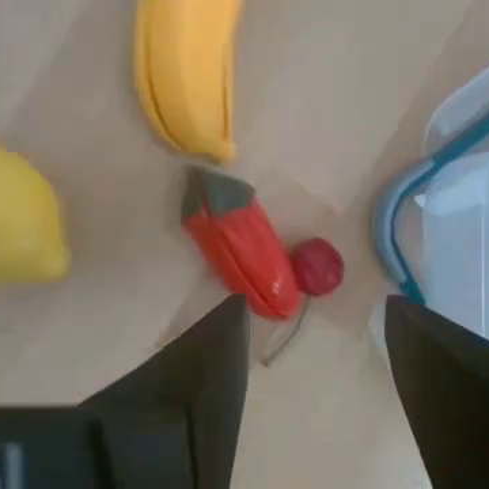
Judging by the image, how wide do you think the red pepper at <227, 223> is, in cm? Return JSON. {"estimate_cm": 3.0}
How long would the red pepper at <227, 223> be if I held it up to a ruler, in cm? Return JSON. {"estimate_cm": 7.2}
